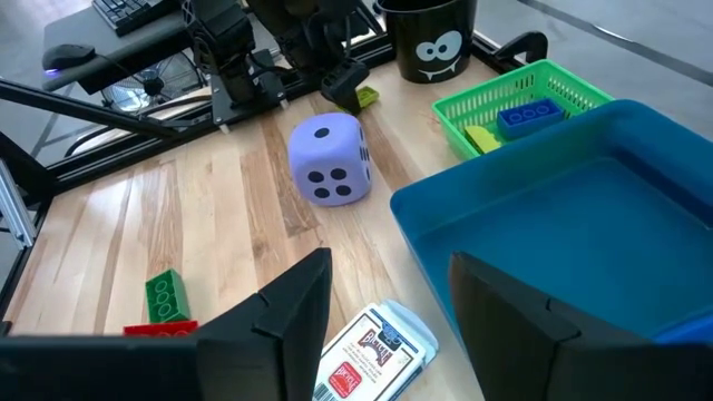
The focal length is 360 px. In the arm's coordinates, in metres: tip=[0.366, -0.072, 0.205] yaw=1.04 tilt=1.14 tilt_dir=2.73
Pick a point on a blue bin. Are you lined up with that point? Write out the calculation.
Blue bin: at (577, 207)
Going straight down, the gripper lands: below the picture
Error right in the picture ≈ 0.160 m
Error up in the picture ≈ 0.178 m
Picture right, in the arm's axes = (cos(yaw), sin(yaw)) = (cos(1.04), sin(1.04)) = (0.506, 0.862)
Picture up, in the arm's axes = (-sin(yaw), cos(yaw)) = (-0.862, 0.506)
Move = error right × picture right + error up × picture up = 0.160 × (0.506, 0.862) + 0.178 × (-0.862, 0.506) = (-0.072, 0.228) m
Goal = tip + move = (0.366, -0.072) + (-0.072, 0.228) = (0.294, 0.156) m
Length of the move = √((-0.072)² + 0.228²) = 0.239 m
Lined up (within 0.02 m)? 0.239 ≥ 0.02, so no
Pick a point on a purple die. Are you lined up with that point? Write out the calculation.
Purple die: at (328, 150)
Going straight down, the gripper lands: below the picture
Error right in the picture ≈ -0.073 m
Error up in the picture ≈ 0.234 m
Picture right, in the arm's axes = (cos(yaw), sin(yaw)) = (cos(1.04), sin(1.04)) = (0.506, 0.862)
Picture up, in the arm's axes = (-sin(yaw), cos(yaw)) = (-0.862, 0.506)
Move = error right × picture right + error up × picture up = -0.073 × (0.506, 0.862) + 0.234 × (-0.862, 0.506) = (-0.239, 0.055) m
Goal = tip + move = (0.366, -0.072) + (-0.239, 0.055) = (0.127, -0.017) m
Length of the move = √((-0.239)² + 0.055²) = 0.245 m
Lined up (within 0.02 m)? 0.245 ≥ 0.02, so no
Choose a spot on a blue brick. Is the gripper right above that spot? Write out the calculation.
Blue brick: at (533, 116)
Going straight down, the gripper lands: below the picture
Error right in the picture ≈ 0.153 m
Error up in the picture ≈ 0.298 m
Picture right, in the arm's axes = (cos(yaw), sin(yaw)) = (cos(1.04), sin(1.04)) = (0.506, 0.862)
Picture up, in the arm's axes = (-sin(yaw), cos(yaw)) = (-0.862, 0.506)
Move = error right × picture right + error up × picture up = 0.153 × (0.506, 0.862) + 0.298 × (-0.862, 0.506) = (-0.179, 0.283) m
Goal = tip + move = (0.366, -0.072) + (-0.179, 0.283) = (0.187, 0.211) m
Length of the move = √((-0.179)² + 0.283²) = 0.335 m
Lined up (within 0.02 m)? 0.335 ≥ 0.02, so no
